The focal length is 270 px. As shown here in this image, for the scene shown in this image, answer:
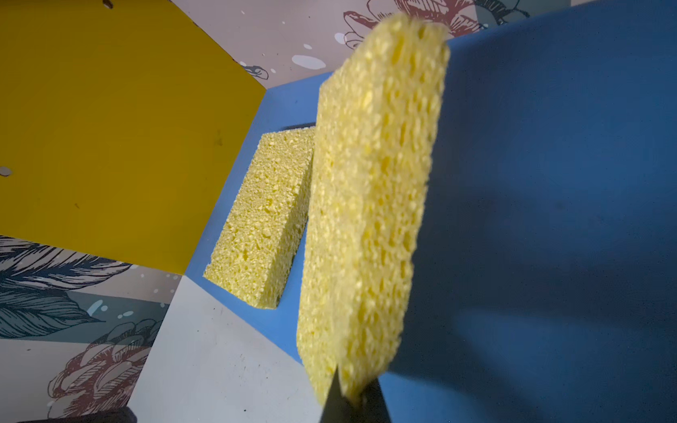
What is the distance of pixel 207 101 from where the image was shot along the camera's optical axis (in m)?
0.27

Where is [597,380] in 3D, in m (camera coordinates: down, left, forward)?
(0.049, -0.081, 0.078)

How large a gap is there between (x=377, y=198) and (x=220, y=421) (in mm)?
438

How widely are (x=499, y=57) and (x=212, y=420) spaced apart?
0.49 metres

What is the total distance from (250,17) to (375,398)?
0.53 meters

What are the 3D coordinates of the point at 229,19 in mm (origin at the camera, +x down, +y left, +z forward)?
(-301, 182, 476)

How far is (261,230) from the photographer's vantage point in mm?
190

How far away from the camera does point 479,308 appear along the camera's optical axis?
10.4cm

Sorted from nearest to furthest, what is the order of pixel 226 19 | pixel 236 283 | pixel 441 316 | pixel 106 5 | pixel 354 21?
pixel 441 316 → pixel 236 283 → pixel 106 5 → pixel 354 21 → pixel 226 19

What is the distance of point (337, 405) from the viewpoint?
0.234ft

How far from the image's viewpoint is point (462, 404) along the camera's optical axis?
9.7 cm

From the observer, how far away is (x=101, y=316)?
1.803 feet

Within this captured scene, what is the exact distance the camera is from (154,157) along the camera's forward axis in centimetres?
24.2

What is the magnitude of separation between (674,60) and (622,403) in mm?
115

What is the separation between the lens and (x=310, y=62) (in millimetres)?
490

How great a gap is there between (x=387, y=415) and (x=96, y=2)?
0.981ft

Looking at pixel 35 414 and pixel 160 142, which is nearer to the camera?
pixel 160 142

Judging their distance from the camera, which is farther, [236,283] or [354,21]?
[354,21]

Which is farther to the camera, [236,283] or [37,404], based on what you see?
[37,404]

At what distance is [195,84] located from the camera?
0.26 m

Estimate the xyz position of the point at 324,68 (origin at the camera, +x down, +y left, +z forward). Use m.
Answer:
(-0.236, 0.024, 0.489)

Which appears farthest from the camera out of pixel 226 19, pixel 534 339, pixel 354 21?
pixel 226 19

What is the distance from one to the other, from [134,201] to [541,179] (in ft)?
0.93
